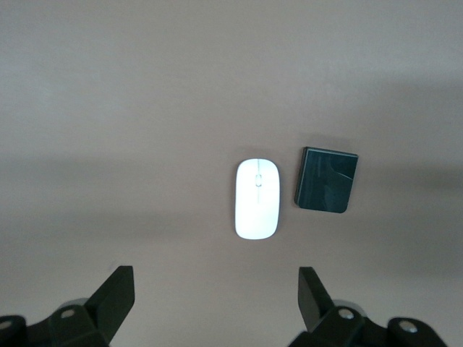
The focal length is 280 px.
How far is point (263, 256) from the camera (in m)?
0.407
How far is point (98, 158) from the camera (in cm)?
36.7
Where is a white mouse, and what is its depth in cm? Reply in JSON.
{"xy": [257, 177], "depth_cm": 36.2}
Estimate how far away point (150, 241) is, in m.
0.392
